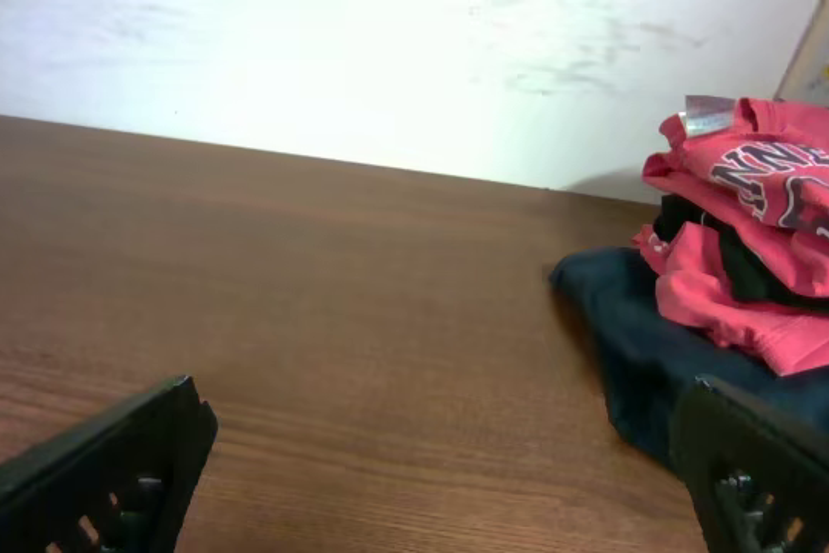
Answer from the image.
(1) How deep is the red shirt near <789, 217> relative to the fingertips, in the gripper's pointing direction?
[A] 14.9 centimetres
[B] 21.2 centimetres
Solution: [B] 21.2 centimetres
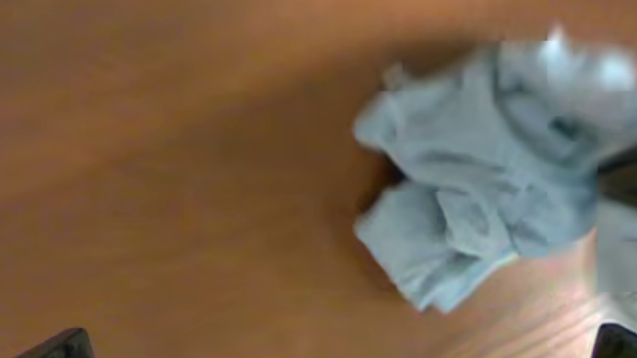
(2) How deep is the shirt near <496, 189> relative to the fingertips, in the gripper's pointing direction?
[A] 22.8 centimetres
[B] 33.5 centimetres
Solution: [A] 22.8 centimetres
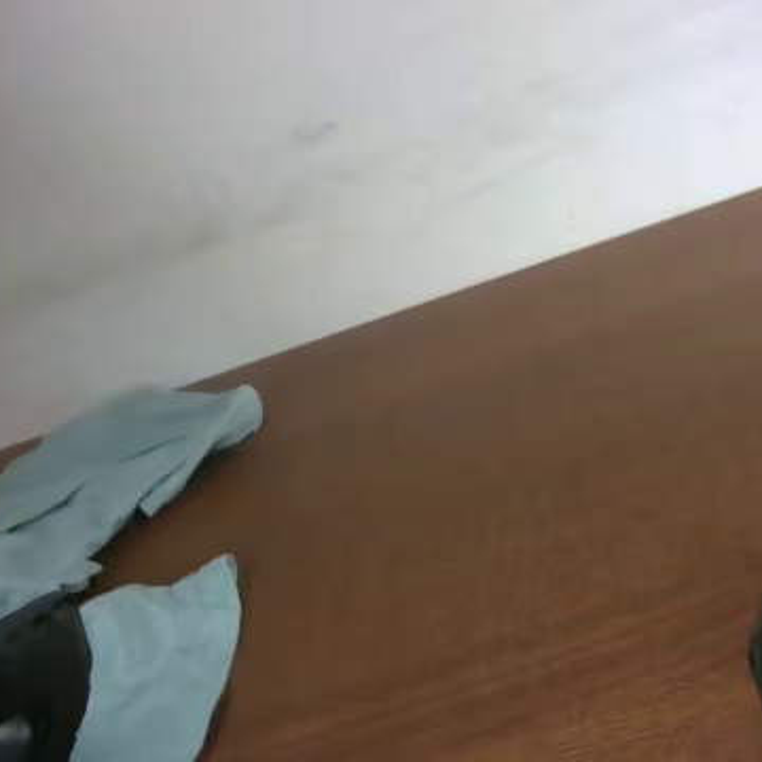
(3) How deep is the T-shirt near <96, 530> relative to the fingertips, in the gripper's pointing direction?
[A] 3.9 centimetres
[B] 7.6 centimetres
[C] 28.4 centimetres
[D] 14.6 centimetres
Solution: [C] 28.4 centimetres
